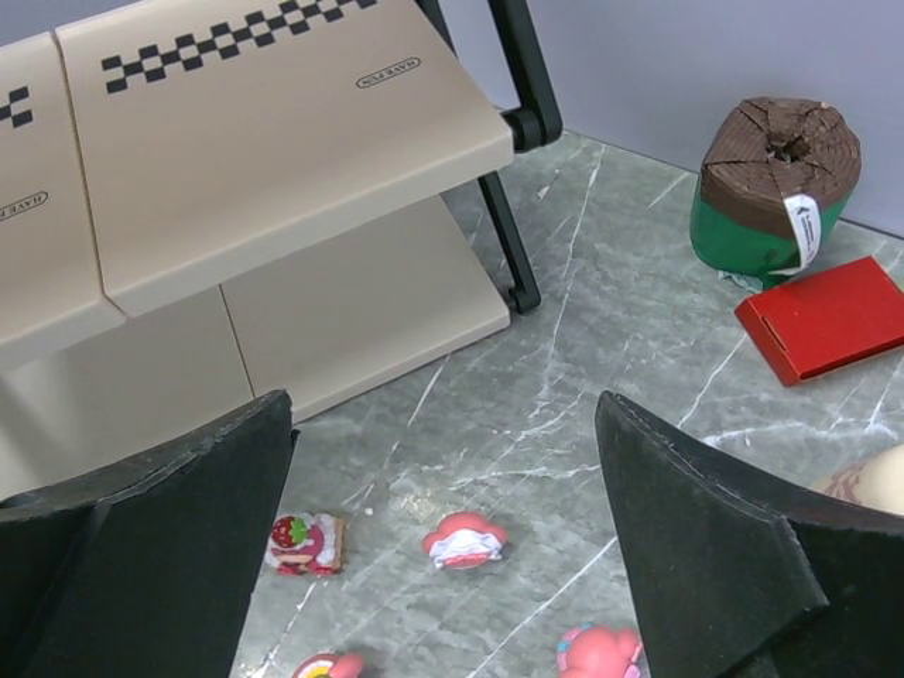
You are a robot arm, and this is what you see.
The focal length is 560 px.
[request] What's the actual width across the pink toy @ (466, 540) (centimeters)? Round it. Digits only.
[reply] 4
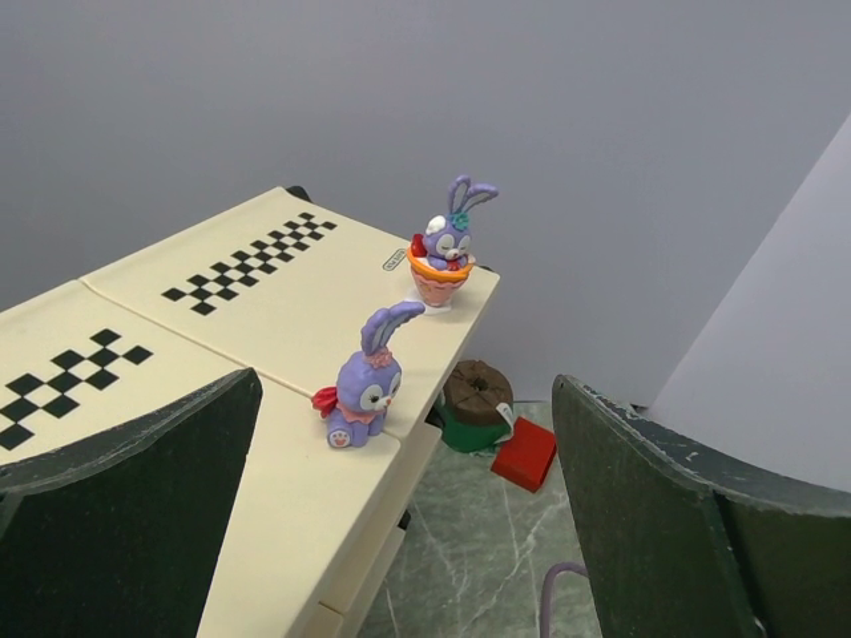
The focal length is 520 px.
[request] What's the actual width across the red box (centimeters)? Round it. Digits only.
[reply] 8
